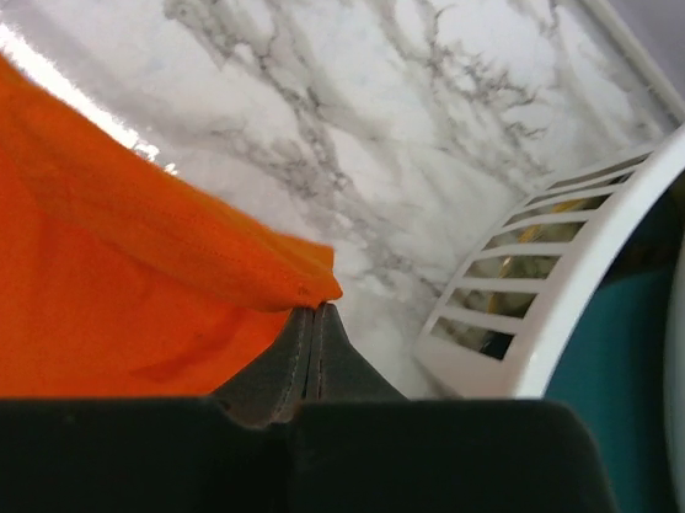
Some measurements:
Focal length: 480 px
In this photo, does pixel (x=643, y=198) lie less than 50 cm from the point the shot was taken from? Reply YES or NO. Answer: YES
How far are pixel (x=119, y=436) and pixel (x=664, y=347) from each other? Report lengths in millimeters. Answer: Roughly 273 mm
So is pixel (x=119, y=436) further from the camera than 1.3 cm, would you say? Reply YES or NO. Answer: YES
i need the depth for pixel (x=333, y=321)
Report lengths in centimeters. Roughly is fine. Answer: Roughly 13 cm
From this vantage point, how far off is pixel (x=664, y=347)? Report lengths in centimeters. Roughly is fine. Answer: Roughly 24 cm
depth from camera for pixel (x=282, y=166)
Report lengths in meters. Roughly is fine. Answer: Roughly 0.32 m
